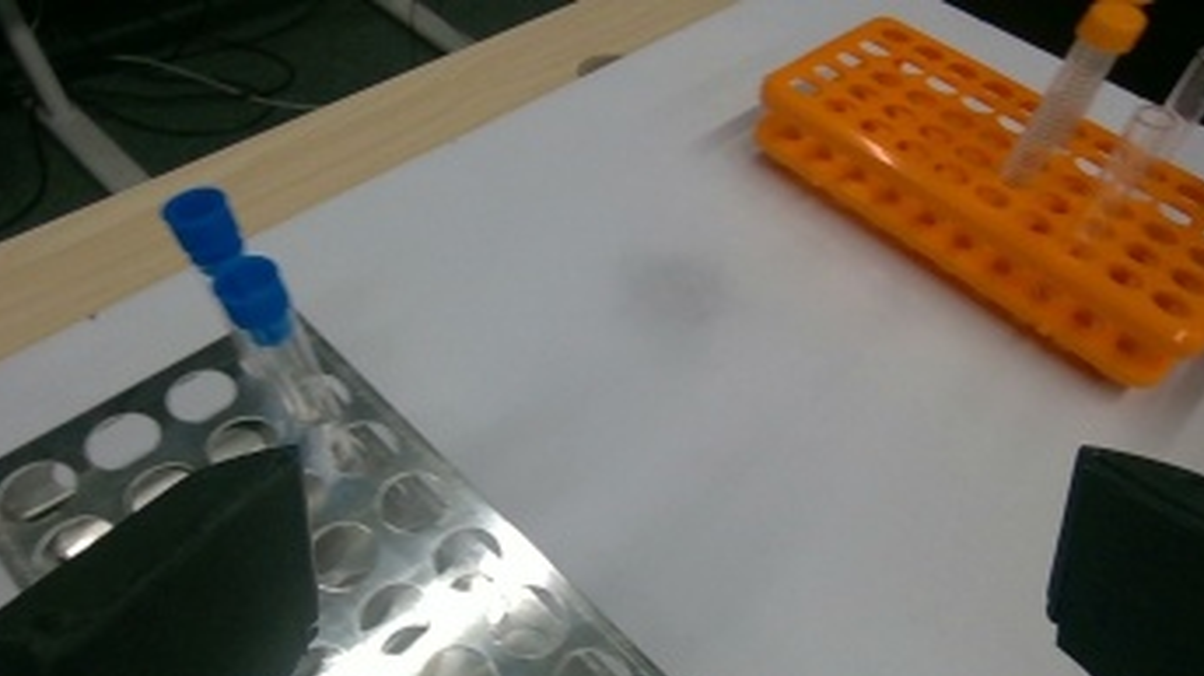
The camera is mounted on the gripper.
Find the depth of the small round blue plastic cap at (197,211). 191 mm
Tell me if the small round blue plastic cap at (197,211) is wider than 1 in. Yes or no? no
